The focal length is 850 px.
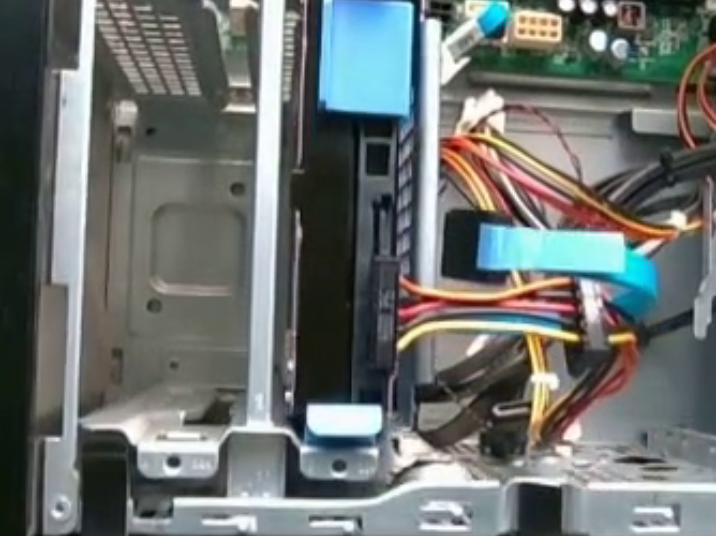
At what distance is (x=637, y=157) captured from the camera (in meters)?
0.356

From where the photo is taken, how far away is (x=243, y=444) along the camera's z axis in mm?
188

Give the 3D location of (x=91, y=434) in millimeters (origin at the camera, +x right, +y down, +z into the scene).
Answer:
(-55, 34, 173)

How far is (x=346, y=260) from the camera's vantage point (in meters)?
0.193

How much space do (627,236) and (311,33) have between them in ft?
0.461

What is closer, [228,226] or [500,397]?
[500,397]

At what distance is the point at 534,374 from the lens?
26.2 cm

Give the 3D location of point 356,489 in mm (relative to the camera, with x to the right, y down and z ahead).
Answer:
(0, 49, 185)

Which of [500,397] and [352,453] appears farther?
[500,397]

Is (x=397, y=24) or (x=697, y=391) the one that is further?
(x=697, y=391)

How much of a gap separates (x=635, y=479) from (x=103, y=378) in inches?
7.51

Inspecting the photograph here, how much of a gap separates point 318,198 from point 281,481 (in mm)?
64

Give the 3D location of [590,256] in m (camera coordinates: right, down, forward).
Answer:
(0.045, -0.002, 0.164)

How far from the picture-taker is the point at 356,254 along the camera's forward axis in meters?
0.193

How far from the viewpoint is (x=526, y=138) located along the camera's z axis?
0.352 meters

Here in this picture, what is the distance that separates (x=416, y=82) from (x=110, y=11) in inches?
3.77

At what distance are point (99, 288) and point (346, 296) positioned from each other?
0.152 m

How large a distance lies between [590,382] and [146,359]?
0.183 m

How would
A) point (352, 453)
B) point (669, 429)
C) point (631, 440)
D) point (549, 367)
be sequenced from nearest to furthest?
point (352, 453), point (549, 367), point (669, 429), point (631, 440)

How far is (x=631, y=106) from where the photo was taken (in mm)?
354

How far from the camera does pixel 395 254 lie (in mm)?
197

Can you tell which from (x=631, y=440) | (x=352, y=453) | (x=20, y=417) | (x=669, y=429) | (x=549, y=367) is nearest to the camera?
(x=20, y=417)

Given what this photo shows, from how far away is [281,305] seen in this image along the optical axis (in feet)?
0.626
